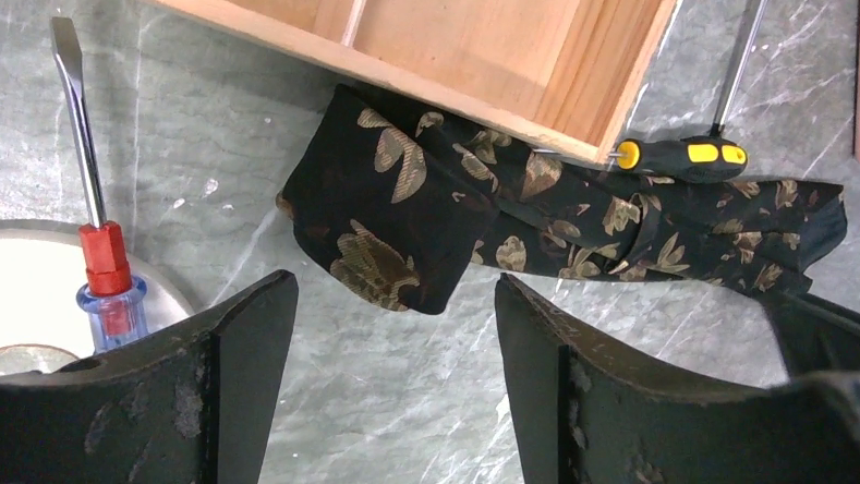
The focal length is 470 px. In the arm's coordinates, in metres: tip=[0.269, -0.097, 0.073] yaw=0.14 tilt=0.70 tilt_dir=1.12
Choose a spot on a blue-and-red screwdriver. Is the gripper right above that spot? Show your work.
Blue-and-red screwdriver: pixel (110, 295)
Where the gripper would land: (389, 276)
Offset right in the picture ≈ -0.084 m
Offset up in the picture ≈ -0.007 m
Picture right, in the arm's axes = (cos(yaw), sin(yaw)) = (cos(0.14), sin(0.14)) = (0.990, 0.140)
Picture up, in the arm's axes = (-sin(yaw), cos(yaw)) = (-0.140, 0.990)
Move = offset right × picture right + offset up × picture up = -0.084 × (0.990, 0.140) + (-0.007) × (-0.140, 0.990) = (-0.082, -0.019) m
Goal = tip + move = (0.269, -0.097) + (-0.082, -0.019) = (0.187, -0.116) m
Length of the move = √((-0.082)² + (-0.019)²) = 0.084 m
Lined up (within 0.02 m)? 0.084 ≥ 0.02, so no
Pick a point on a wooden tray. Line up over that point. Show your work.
Wooden tray: pixel (515, 41)
Where the gripper would land: (389, 276)
Offset right in the picture ≈ 0.079 m
Offset up in the picture ≈ 0.076 m
Picture right, in the arm's axes = (cos(yaw), sin(yaw)) = (cos(0.14), sin(0.14)) = (0.990, 0.140)
Picture up, in the arm's axes = (-sin(yaw), cos(yaw)) = (-0.140, 0.990)
Move = offset right × picture right + offset up × picture up = 0.079 × (0.990, 0.140) + 0.076 × (-0.140, 0.990) = (0.068, 0.086) m
Goal = tip + move = (0.269, -0.097) + (0.068, 0.086) = (0.337, -0.011) m
Length of the move = √(0.068² + 0.086²) = 0.110 m
Lined up before moving (within 0.02 m)? 0.110 ≥ 0.02, so no
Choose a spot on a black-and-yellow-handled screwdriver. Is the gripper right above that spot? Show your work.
Black-and-yellow-handled screwdriver: pixel (694, 159)
Where the gripper would land: (389, 276)
Offset right in the picture ≈ 0.189 m
Offset up in the picture ≈ 0.020 m
Picture right, in the arm's axes = (cos(yaw), sin(yaw)) = (cos(0.14), sin(0.14)) = (0.990, 0.140)
Picture up, in the arm's axes = (-sin(yaw), cos(yaw)) = (-0.140, 0.990)
Move = offset right × picture right + offset up × picture up = 0.189 × (0.990, 0.140) + 0.020 × (-0.140, 0.990) = (0.184, 0.046) m
Goal = tip + move = (0.269, -0.097) + (0.184, 0.046) = (0.453, -0.051) m
Length of the move = √(0.184² + 0.046²) = 0.190 m
Lined up (within 0.02 m)? 0.190 ≥ 0.02, so no
